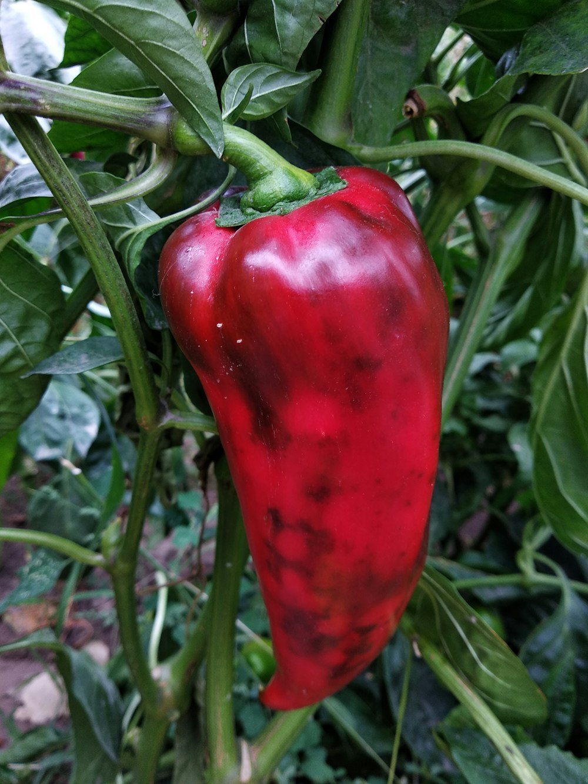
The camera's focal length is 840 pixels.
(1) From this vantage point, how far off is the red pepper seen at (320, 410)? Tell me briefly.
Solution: The camera sees the red pepper seen at (320, 410) at a depth of 0.202 meters.
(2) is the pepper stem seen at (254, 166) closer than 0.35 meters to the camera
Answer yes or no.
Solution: yes
